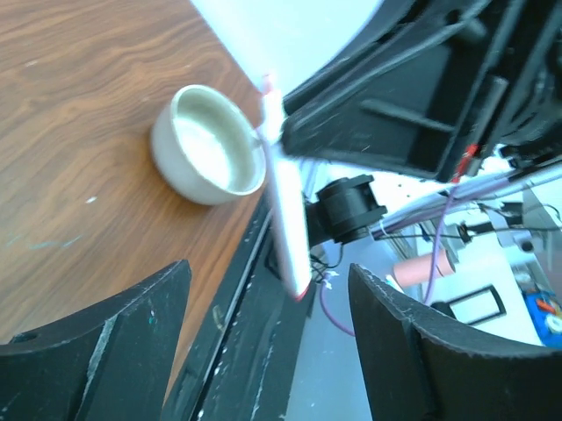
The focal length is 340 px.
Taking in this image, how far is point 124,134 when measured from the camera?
1.215 feet

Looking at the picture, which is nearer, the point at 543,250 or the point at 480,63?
the point at 480,63

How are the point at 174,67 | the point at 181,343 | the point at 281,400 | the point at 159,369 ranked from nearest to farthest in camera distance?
the point at 159,369 < the point at 181,343 < the point at 281,400 < the point at 174,67

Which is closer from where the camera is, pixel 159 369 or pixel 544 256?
pixel 159 369

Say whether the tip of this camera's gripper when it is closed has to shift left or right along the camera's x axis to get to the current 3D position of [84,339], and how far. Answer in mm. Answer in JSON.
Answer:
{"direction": "left", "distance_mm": 33}

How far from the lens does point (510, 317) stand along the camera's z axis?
2.138 metres

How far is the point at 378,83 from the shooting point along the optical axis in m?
0.133

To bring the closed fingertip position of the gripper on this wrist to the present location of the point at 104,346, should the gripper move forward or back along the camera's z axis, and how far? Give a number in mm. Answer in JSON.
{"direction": "back", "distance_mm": 73}

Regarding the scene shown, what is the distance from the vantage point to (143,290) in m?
0.105

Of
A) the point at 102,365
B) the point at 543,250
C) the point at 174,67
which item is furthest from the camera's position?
the point at 543,250

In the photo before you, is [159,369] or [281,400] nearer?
[159,369]

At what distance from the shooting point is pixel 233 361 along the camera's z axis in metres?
0.371

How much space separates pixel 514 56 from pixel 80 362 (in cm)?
18.8

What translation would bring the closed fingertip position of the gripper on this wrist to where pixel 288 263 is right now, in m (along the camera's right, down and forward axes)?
(0.009, 0.000, 0.017)

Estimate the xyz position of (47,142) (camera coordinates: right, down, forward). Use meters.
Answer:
(-0.211, -0.063, 0.300)

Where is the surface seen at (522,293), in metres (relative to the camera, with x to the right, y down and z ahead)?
(1.594, 0.540, 2.283)

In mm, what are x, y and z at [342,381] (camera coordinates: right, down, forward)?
(83, 251, 508)

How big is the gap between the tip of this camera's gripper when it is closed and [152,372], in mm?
60

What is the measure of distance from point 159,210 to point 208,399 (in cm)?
19.8

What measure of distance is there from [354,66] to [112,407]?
13.9 cm

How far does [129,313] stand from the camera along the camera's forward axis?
0.291 ft

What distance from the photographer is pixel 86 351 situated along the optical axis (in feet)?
0.226

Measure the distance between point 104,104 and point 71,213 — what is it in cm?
13.7

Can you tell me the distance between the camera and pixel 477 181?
0.714 meters

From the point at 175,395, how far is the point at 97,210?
0.183 meters

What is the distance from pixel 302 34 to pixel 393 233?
19.33 inches

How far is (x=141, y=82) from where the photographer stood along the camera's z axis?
422 mm
